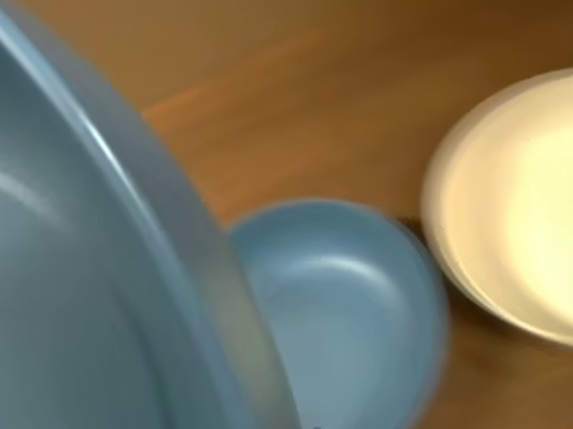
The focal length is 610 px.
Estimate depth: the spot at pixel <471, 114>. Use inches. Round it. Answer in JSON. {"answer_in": 19}
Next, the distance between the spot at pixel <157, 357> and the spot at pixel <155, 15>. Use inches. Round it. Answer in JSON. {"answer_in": 21}
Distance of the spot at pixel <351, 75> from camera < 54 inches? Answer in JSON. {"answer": true}
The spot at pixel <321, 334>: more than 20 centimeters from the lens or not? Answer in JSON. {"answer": true}
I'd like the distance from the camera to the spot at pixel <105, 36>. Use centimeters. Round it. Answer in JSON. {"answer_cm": 59}
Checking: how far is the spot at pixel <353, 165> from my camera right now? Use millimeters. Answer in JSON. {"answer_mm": 502}
